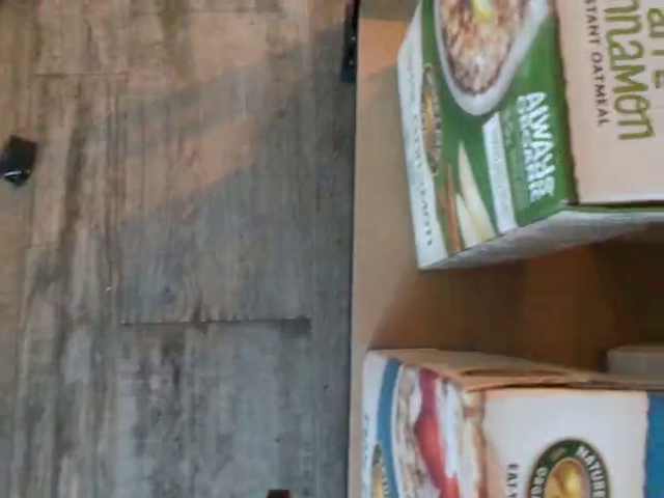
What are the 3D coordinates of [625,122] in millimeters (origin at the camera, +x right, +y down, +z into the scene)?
(73, -35, 163)

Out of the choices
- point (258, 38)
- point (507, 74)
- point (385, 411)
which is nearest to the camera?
point (507, 74)

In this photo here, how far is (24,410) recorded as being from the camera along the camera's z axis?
1.394 ft

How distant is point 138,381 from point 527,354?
0.256 m

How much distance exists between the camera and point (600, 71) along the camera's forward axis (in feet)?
0.536

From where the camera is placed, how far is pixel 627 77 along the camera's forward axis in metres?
0.164

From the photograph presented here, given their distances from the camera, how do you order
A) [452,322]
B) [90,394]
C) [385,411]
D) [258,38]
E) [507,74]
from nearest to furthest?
[507,74]
[385,411]
[452,322]
[90,394]
[258,38]

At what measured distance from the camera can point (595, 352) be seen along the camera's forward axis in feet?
1.179

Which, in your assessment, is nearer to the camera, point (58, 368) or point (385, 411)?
point (385, 411)

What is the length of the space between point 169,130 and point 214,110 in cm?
3.5

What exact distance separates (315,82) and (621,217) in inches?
12.62

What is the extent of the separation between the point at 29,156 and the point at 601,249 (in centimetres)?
38.6

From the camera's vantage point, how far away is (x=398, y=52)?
375 mm

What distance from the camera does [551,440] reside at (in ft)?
0.517

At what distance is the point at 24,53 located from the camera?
0.455 m

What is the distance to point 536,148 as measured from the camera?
0.170 metres

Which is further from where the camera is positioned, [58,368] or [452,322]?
[58,368]

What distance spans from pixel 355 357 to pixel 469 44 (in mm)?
194

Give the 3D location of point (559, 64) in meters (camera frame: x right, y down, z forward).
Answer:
(0.056, -0.050, 0.162)

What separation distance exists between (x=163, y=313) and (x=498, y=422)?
0.321 m

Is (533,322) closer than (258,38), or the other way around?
(533,322)

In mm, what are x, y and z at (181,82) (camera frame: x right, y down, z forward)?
(-115, -128, 453)

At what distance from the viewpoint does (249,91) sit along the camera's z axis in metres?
0.454
